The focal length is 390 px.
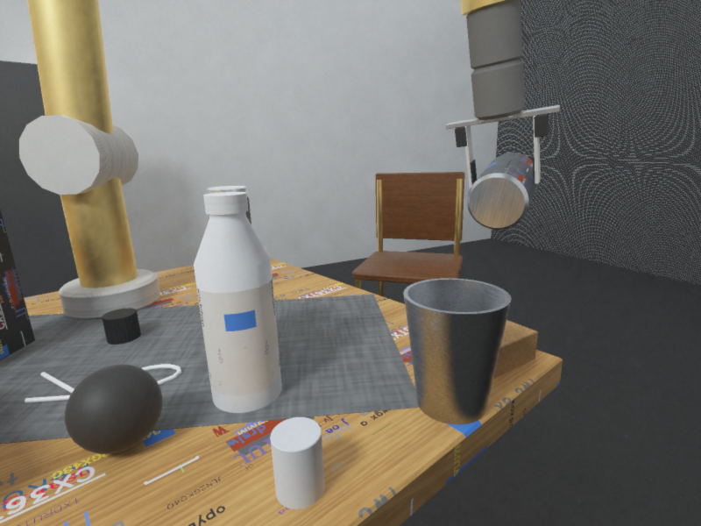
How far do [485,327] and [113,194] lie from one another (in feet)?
1.55

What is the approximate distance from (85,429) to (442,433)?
0.747 feet

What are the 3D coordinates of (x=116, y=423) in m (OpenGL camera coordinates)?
(-0.144, -0.099, -0.243)

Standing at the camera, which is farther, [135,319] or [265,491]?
[135,319]

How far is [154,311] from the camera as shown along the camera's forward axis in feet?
1.68

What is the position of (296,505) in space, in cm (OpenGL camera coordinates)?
(-3.0, -13.4, -21.8)

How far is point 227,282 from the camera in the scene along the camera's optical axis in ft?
0.90

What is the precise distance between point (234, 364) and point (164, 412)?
0.07 metres

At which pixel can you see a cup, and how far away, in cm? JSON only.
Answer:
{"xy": [455, 344], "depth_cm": 25.7}

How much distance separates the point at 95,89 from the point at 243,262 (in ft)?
1.16

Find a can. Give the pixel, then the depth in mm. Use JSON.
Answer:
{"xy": [502, 192], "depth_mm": 481}

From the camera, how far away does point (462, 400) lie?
27.3cm

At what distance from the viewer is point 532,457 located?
1.25 m

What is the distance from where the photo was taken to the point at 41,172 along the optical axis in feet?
1.48

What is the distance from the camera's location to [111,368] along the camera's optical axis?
26.1 cm

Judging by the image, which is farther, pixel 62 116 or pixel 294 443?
pixel 62 116

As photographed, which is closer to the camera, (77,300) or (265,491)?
(265,491)

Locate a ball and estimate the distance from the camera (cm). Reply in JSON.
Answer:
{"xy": [113, 408], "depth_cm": 24.3}

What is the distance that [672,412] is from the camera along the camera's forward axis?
56.56 inches

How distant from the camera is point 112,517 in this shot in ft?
0.71

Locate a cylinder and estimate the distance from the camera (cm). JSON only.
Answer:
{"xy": [298, 462], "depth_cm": 21.1}
